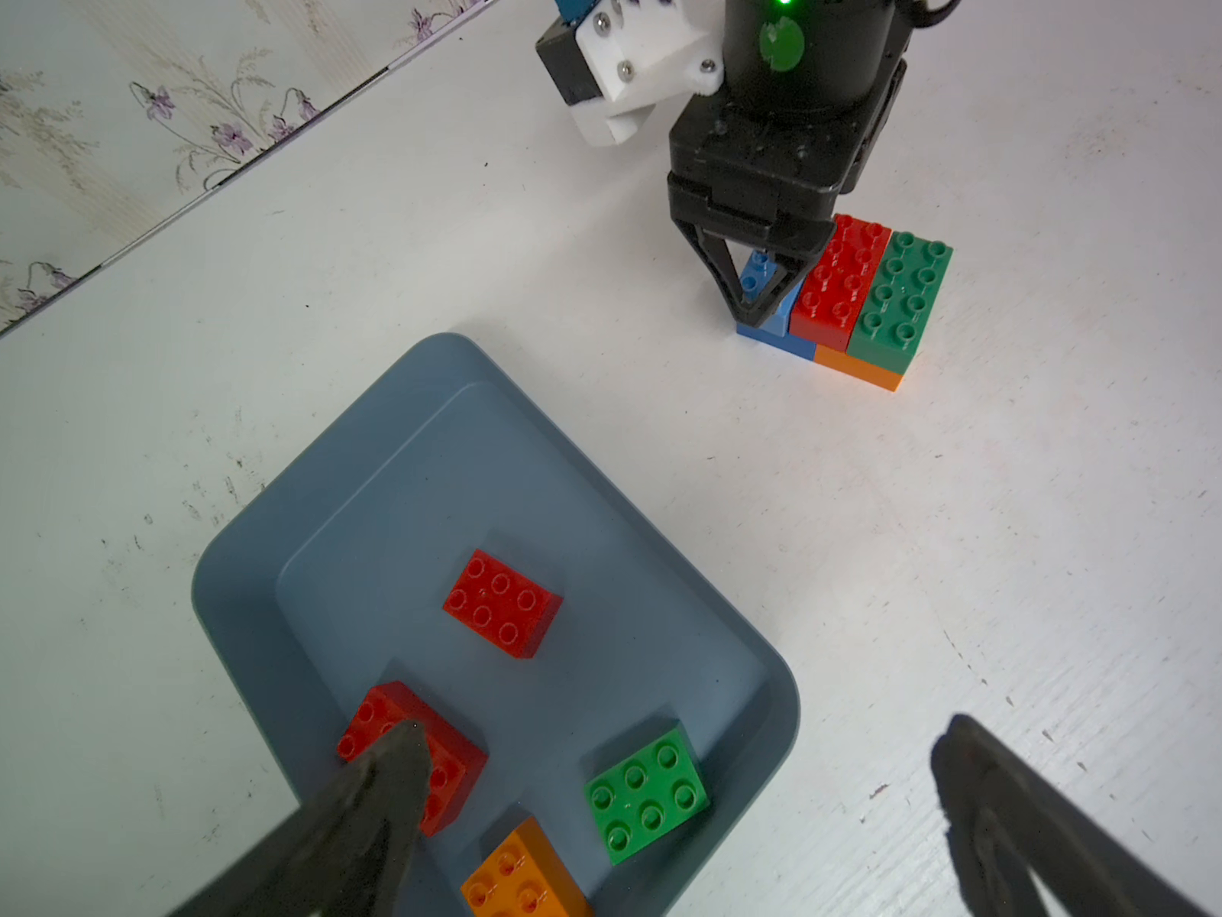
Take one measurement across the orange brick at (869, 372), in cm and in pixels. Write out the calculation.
Actual size ≈ 4.6 cm
Edge pixels: (816, 352), (898, 384)
Size in pixels = √((898 − 816)² + (384 − 352)²) = 88 px
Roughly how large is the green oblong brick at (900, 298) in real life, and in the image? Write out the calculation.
Actual size ≈ 6.5 cm
Edge pixels: (875, 364), (924, 240)
Size in pixels = √((924 − 875)² + (364 − 240)²) = 133 px
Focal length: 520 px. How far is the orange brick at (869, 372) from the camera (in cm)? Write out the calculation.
Depth = focal length × actual size / size in pixels = 520 × 4.6 / 88 = 27.2 cm
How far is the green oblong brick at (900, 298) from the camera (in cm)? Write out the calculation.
Depth = focal length × actual size / size in pixels = 520 × 6.5 / 133 = 25.4 cm
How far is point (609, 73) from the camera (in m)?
0.194
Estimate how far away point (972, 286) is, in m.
0.298
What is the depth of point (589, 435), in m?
0.303
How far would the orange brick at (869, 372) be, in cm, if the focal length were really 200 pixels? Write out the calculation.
Depth = focal length × actual size / size in pixels = 200 × 4.6 / 88 = 10.5 cm
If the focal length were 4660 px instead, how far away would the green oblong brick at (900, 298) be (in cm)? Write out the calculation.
Depth = focal length × actual size / size in pixels = 4660 × 6.5 / 133 = 227.7 cm
